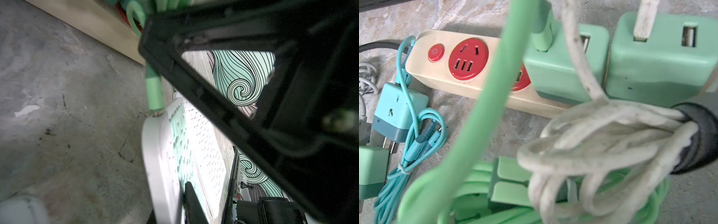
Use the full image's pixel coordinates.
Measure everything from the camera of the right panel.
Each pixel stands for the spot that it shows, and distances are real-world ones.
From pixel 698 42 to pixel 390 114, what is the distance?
9.02 inches

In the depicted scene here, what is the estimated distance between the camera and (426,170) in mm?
209

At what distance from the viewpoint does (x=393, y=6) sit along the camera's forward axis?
0.878 feet

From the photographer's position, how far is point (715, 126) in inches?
3.63

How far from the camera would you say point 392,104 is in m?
0.20

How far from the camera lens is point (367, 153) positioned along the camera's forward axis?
0.657 feet

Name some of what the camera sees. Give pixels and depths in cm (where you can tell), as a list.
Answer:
- beige power strip (465, 65): 18.4 cm
- teal cable (414, 147)
- green charger (565, 65)
- bundled white cable (613, 134)

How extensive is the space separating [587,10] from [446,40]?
5.04 inches

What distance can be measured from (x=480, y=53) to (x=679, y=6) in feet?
0.53

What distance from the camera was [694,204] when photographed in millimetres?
153

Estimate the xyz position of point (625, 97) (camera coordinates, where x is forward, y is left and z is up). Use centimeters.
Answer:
(12.5, -4.7, 0.8)

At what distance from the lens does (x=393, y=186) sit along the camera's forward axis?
0.20 metres

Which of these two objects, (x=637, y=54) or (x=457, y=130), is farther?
(x=457, y=130)

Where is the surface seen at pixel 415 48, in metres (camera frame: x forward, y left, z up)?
(0.206, 0.119, 0.056)

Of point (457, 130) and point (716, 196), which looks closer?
point (716, 196)

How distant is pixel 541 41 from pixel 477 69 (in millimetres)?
95

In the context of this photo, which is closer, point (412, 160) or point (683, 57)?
point (683, 57)

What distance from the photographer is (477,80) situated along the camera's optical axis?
0.18 m
